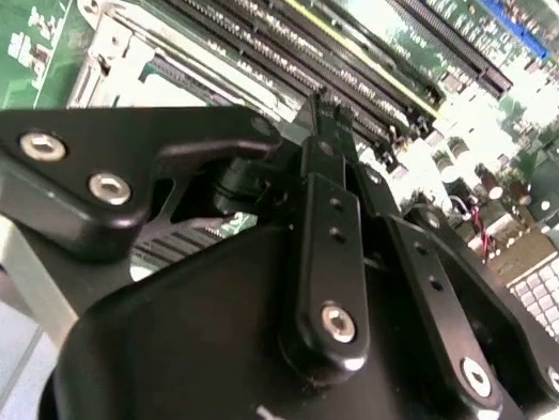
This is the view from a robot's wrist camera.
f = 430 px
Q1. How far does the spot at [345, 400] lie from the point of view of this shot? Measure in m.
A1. It's roughly 0.067 m from the lens.

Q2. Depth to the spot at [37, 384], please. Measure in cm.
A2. 17.4 cm, roughly.

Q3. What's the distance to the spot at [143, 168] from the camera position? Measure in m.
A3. Looks like 0.085 m.

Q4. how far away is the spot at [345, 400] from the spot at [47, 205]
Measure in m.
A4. The distance is about 0.059 m.

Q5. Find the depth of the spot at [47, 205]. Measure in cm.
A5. Depth: 7.1 cm.

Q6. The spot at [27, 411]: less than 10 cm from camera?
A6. no

